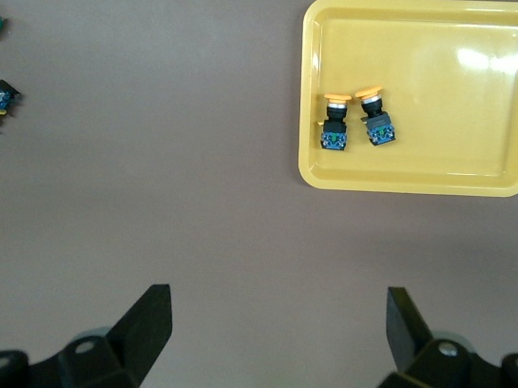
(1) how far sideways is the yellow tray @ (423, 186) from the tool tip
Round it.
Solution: 19 cm to the right to line up with the yellow tray @ (423, 186).
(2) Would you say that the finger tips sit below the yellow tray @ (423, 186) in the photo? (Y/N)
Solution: Y.
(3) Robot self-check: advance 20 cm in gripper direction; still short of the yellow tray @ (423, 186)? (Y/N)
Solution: Y
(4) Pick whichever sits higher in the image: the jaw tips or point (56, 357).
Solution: In the image, the jaw tips appear higher than point (56, 357).
